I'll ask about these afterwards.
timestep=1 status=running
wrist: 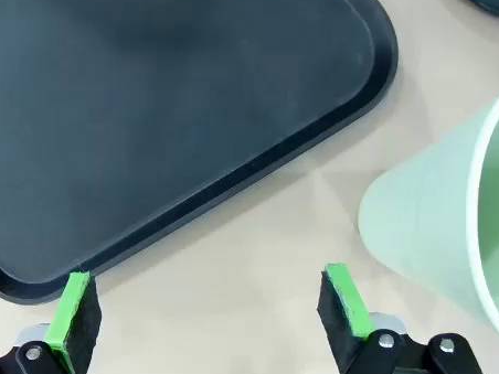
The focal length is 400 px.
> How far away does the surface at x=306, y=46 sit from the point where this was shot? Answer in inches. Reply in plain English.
Relative to the camera, the surface at x=306, y=46 sits at a depth of 10 inches.
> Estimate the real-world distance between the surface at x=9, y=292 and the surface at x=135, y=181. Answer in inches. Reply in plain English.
The Euclidean distance from the surface at x=9, y=292 to the surface at x=135, y=181 measures 5 inches.
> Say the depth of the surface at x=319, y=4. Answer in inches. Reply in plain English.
From the viewpoint of this photo, the surface at x=319, y=4 is 10 inches away.
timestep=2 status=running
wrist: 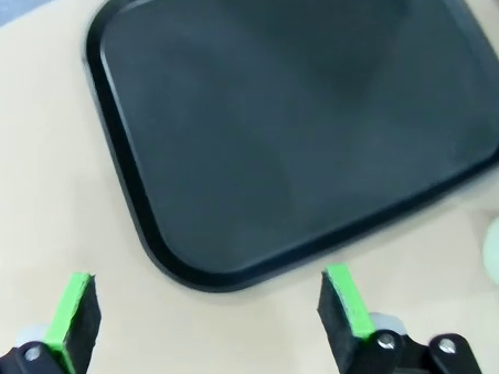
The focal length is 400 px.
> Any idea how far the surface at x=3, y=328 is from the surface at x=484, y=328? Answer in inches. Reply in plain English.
Straight-line distance, the surface at x=3, y=328 to the surface at x=484, y=328: 16 inches.
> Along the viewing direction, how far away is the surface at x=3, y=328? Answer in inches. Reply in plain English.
The camera sees the surface at x=3, y=328 at a depth of 11 inches.
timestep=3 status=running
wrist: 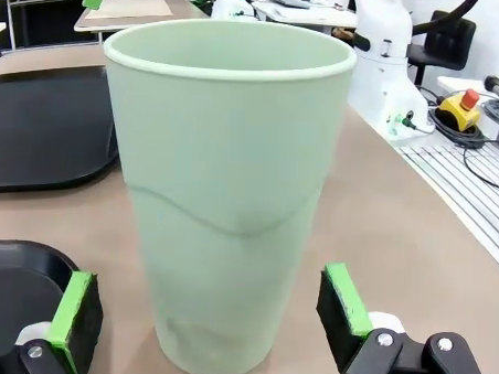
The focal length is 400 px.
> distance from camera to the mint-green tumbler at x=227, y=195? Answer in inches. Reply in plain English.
The depth of the mint-green tumbler at x=227, y=195 is 5 inches.
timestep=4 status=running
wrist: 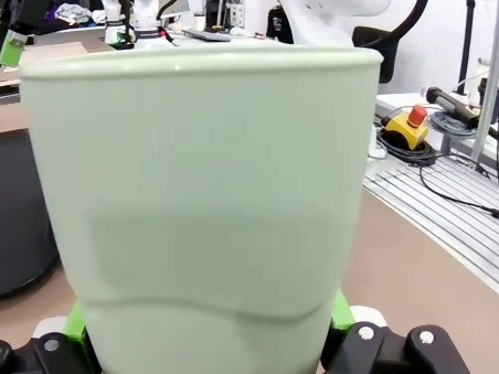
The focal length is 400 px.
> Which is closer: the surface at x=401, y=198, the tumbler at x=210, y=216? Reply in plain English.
Of the two, the surface at x=401, y=198 and the tumbler at x=210, y=216, the one nearest the camera is the tumbler at x=210, y=216.
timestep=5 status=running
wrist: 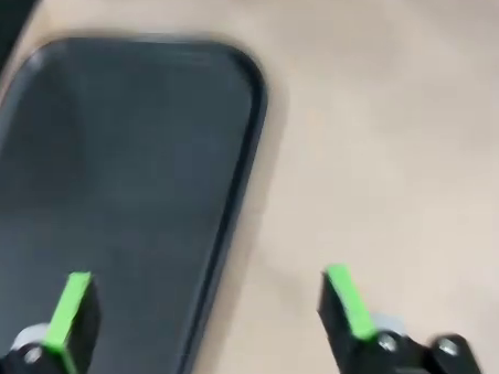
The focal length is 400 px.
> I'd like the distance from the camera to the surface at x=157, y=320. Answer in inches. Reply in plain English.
The surface at x=157, y=320 sits 10 inches from the camera.
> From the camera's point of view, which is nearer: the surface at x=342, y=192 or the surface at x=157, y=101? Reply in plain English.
From the camera's viewpoint, the closer of the surface at x=342, y=192 and the surface at x=157, y=101 is the surface at x=342, y=192.
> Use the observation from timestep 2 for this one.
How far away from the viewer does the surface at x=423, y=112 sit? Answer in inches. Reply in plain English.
Judging by eye, the surface at x=423, y=112 is 12 inches from the camera.
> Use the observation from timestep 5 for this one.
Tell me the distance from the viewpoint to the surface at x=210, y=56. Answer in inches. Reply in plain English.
From the lens, the surface at x=210, y=56 is about 12 inches away.
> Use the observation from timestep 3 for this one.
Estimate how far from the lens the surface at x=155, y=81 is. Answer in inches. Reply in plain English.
The surface at x=155, y=81 lies at roughly 4 inches from the camera.
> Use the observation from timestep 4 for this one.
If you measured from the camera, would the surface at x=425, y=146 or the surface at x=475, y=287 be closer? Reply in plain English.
Of the surface at x=425, y=146 and the surface at x=475, y=287, the camera is closer to the surface at x=475, y=287.
